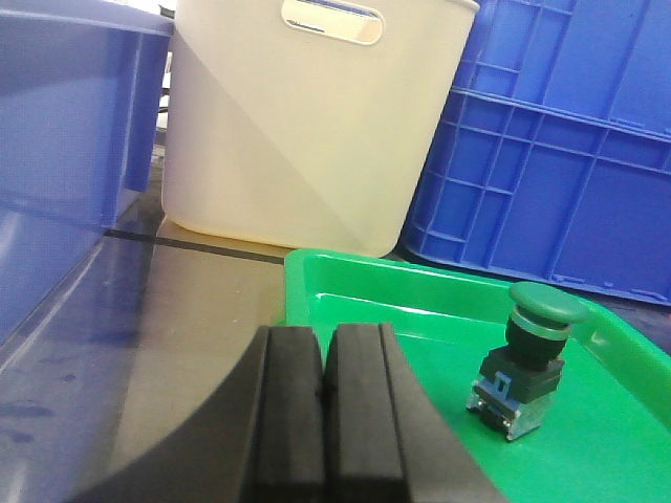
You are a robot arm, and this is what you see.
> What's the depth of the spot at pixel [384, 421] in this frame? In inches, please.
3.1 in
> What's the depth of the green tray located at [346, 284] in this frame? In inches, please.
15.2 in
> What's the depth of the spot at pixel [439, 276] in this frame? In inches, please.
15.6 in
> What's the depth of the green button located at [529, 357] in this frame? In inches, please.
10.3 in
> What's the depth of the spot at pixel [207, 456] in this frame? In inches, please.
2.6 in
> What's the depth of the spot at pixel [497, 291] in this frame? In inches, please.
15.9 in
